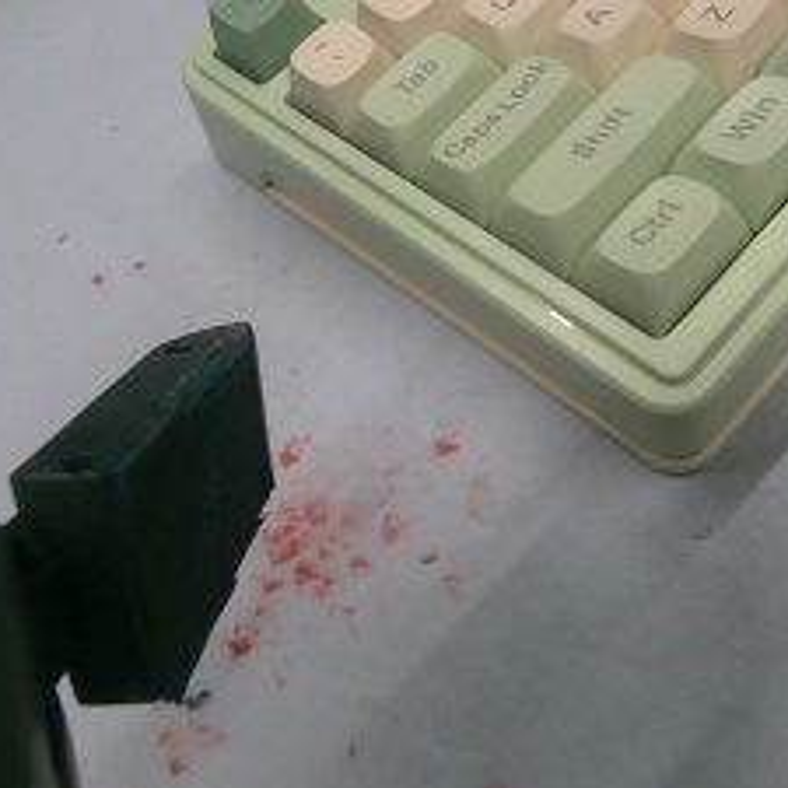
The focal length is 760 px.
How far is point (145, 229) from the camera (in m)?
0.19
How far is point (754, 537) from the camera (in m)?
0.12
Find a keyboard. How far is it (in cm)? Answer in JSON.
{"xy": [628, 173], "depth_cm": 11.9}
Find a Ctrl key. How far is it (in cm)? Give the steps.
Location: (674, 236)
Edge pixels: (613, 309), (714, 192)
Apparent size = √((714 - 613)² + (309 - 192)²) = 155 px
Actual size ≈ 2.2 cm
Distance = focal length × actual size / apparent size = 760 × 2.2 / 155 = 10.8 cm
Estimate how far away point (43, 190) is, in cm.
21.2
